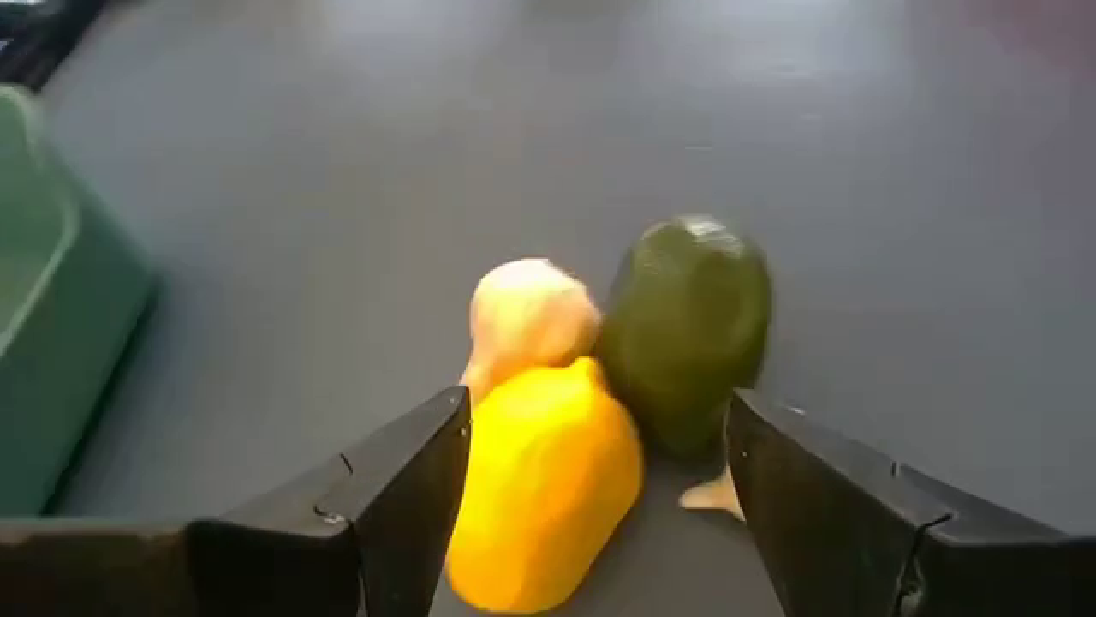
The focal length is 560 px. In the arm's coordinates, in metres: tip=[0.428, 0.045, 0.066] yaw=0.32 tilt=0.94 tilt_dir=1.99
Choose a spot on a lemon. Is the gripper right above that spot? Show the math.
Lemon: at (535, 480)
Spot straight below the gripper: (614, 473)
Gap right in the picture ≈ -0.019 m
Gap up in the picture ≈ -0.005 m
Picture right, in the arm's axes = (cos(yaw), sin(yaw)) = (cos(0.32), sin(0.32)) = (0.949, 0.315)
Picture up, in the arm's axes = (-sin(yaw), cos(yaw)) = (-0.315, 0.949)
Move = gap right × picture right + gap up × picture up = -0.019 × (0.949, 0.315) + (-0.005) × (-0.315, 0.949) = (-0.016, -0.011) m
New position = tip + move = (0.428, 0.045) + (-0.016, -0.011) = (0.412, 0.034) m
Length of the move = √((-0.016)² + (-0.011)²) = 0.019 m
Lined up (within 0.02 m)? 0.019 < 0.02, so yes
